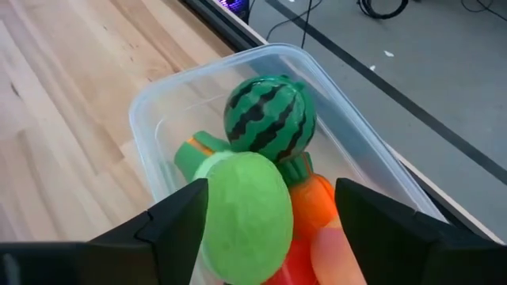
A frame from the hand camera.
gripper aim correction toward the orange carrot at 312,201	3.1 cm to the right, 4.2 cm down
